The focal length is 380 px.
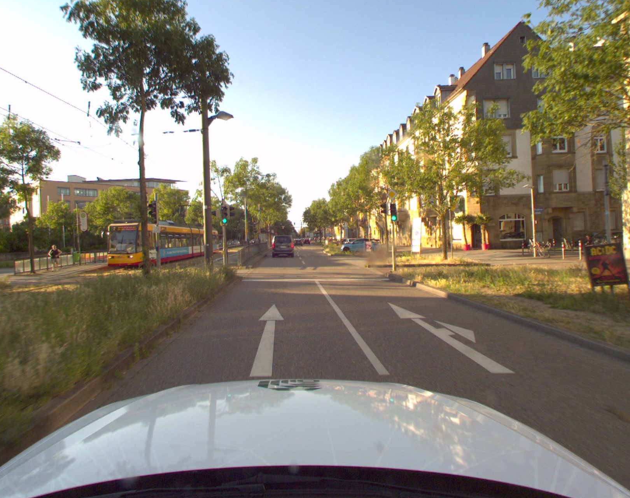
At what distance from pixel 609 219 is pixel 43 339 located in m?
10.9

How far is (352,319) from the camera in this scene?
24.0ft

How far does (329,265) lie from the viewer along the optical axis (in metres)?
22.0

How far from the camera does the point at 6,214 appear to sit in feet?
102

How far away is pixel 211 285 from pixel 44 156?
16.9 meters

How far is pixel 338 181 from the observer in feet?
154

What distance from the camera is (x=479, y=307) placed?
845cm

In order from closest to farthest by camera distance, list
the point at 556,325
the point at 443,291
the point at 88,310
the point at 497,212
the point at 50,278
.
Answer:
the point at 88,310
the point at 556,325
the point at 443,291
the point at 50,278
the point at 497,212

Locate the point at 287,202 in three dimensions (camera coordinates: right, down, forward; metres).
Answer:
(-4.57, -7.25, 58.90)

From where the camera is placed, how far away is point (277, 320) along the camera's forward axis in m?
7.16

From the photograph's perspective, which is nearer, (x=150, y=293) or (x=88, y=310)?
(x=88, y=310)

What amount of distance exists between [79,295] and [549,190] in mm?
38741

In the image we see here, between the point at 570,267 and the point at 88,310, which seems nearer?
the point at 88,310

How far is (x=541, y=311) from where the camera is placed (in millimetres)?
7462

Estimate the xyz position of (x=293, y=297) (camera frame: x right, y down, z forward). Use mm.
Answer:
(-613, 1272, 10073)

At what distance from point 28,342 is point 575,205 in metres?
41.6

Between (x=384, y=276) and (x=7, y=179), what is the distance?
19.0 metres

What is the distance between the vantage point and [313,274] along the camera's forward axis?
16596mm

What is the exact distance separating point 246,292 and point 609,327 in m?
8.18

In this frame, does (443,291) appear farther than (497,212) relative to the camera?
No

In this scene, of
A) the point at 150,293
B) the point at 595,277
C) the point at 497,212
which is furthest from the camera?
the point at 497,212

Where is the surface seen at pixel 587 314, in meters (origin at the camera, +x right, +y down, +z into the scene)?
(4.87, 1.16, 7.31)

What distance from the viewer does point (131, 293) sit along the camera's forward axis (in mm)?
7251
